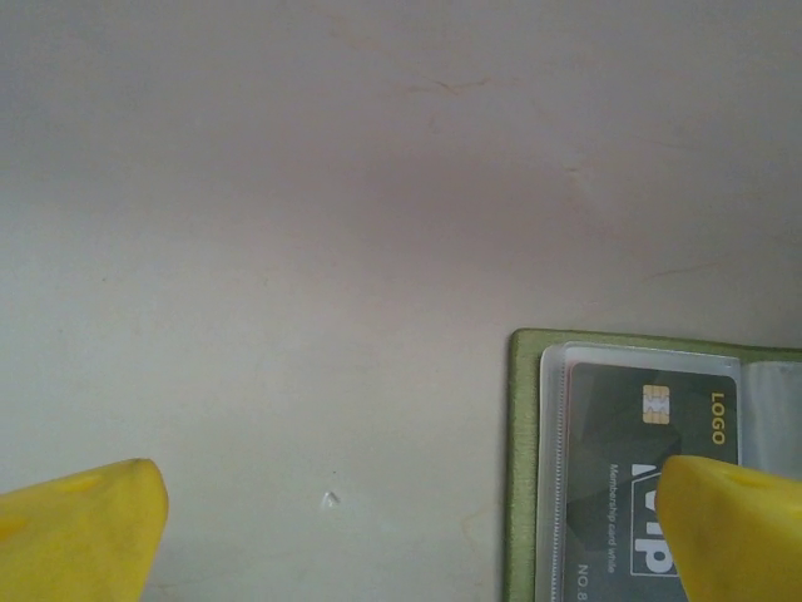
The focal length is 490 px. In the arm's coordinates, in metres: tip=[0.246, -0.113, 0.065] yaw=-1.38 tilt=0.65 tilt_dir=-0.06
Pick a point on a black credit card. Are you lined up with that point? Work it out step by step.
Black credit card: pixel (644, 458)
Spot straight below the gripper: (377, 450)
Error right in the image ≈ 0.076 m
Error up in the image ≈ -0.003 m
Image right, in the arm's axes = (cos(yaw), sin(yaw)) = (cos(-1.38), sin(-1.38)) = (0.190, -0.982)
Image up, in the arm's axes = (-sin(yaw), cos(yaw)) = (0.982, 0.190)
Move = error right × image right + error up × image up = 0.076 × (0.190, -0.982) + (-0.003) × (0.982, 0.190) = (0.011, -0.075) m
Goal = tip + move = (0.246, -0.113) + (0.011, -0.075) = (0.257, -0.188) m
Distance to move = √(0.011² + (-0.075)²) = 0.076 m
Lined up (within 0.02 m)? 0.076 ≥ 0.02, so no
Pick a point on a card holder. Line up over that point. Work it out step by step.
Card holder: pixel (518, 477)
Spot straight below the gripper: (377, 450)
Error right in the image ≈ 0.042 m
Error up in the image ≈ -0.009 m
Image right, in the arm's axes = (cos(yaw), sin(yaw)) = (cos(-1.38), sin(-1.38)) = (0.190, -0.982)
Image up, in the arm's axes = (-sin(yaw), cos(yaw)) = (0.982, 0.190)
Move = error right × image right + error up × image up = 0.042 × (0.190, -0.982) + (-0.009) × (0.982, 0.190) = (-0.001, -0.043) m
Goal = tip + move = (0.246, -0.113) + (-0.001, -0.043) = (0.245, -0.156) m
Distance to move = √((-0.001)² + (-0.043)²) = 0.043 m
Lined up to begin with (within 0.02 m)? 0.043 ≥ 0.02, so no
